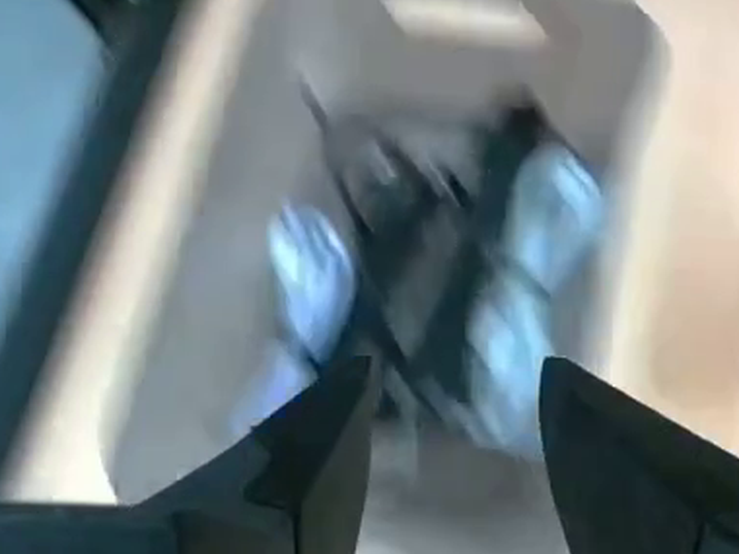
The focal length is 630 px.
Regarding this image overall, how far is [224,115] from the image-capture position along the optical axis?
29.5 centimetres

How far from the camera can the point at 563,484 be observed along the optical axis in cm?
9.1

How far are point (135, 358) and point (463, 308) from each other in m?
0.139

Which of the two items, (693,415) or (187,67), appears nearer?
(693,415)

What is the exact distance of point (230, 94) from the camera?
29.7 centimetres

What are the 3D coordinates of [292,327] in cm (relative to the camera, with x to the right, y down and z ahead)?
(-3.1, 2.1, 26.2)

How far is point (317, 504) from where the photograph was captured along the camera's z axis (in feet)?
0.217

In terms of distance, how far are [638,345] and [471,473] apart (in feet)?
0.270

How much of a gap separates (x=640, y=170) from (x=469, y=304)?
95mm

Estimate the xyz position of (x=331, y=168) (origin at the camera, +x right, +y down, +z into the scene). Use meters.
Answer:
(-0.016, -0.048, 0.277)

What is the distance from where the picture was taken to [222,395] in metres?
0.259

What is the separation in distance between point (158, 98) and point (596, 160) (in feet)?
0.663

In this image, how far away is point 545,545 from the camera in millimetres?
228

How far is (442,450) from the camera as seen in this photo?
24.1 cm

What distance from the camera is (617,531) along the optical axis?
0.242 ft

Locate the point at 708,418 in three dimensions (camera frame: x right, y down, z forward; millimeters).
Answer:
(128, 54, 231)

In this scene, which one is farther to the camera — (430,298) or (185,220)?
(185,220)

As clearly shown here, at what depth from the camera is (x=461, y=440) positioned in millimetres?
241

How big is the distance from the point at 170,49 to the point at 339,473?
11.10 inches

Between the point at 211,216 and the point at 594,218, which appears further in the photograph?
the point at 211,216

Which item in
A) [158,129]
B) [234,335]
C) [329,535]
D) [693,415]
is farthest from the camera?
[158,129]

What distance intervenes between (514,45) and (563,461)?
17.0cm

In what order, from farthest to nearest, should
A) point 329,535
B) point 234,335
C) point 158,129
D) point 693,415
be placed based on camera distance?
point 158,129, point 234,335, point 693,415, point 329,535
